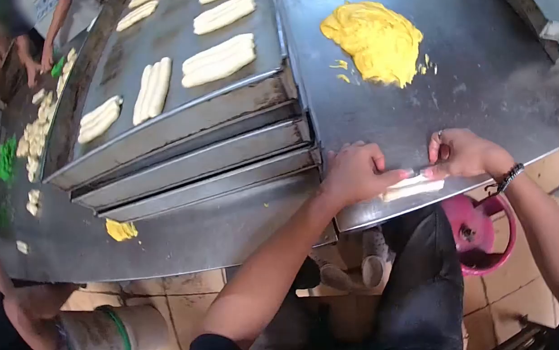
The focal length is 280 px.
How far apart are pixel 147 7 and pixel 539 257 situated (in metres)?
0.828

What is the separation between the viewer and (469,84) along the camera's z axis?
0.414 metres

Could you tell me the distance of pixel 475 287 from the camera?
97.2 cm

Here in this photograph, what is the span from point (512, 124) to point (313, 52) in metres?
0.414

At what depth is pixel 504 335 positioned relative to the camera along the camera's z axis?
836mm

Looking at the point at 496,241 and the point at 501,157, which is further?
the point at 496,241

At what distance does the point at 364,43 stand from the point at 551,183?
56.01 inches

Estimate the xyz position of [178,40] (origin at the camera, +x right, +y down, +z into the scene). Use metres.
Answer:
(-0.178, -0.210, 0.397)

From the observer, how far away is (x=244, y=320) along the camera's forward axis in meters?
0.264

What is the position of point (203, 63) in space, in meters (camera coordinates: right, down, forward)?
(-0.099, -0.133, 0.315)

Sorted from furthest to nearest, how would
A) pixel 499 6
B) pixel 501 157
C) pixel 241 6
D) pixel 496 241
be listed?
pixel 496 241, pixel 499 6, pixel 241 6, pixel 501 157

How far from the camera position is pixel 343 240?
1.186 metres

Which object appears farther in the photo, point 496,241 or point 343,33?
point 496,241

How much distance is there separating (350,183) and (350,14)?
1.193ft

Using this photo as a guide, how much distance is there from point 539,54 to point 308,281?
967 mm

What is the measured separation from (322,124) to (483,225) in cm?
65.2

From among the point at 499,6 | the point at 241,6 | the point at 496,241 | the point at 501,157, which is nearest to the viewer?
the point at 501,157

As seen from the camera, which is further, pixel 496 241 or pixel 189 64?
pixel 496 241

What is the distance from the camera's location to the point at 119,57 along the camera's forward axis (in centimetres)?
43.9

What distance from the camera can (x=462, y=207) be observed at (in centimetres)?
69.6

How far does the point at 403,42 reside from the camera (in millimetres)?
450

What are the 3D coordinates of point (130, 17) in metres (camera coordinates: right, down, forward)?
(-0.365, -0.332, 0.491)

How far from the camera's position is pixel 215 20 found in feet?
1.170
